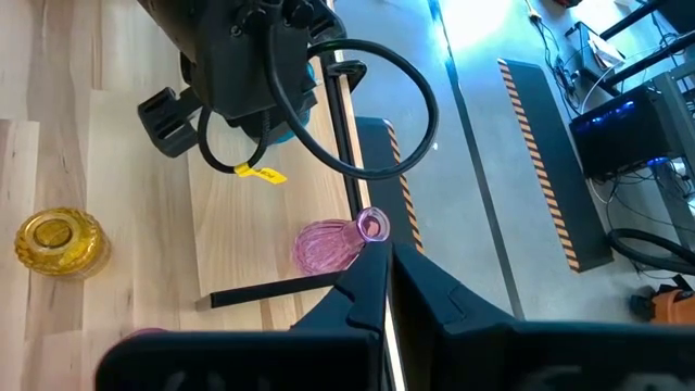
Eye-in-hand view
Q: Where along the depth axis is point column 519, row 66, counting from the camera? A rough figure will do.
A: ~8 feet
Q: What's the z-distance of point column 667, row 28 from the camera? A rough figure will do.
A: ~11 feet
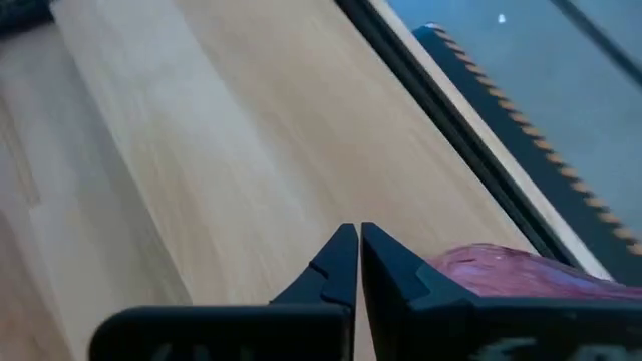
Q: Where along the depth axis is point column 30, row 38, counting from the camera? A rough figure will do.
A: ~1 foot
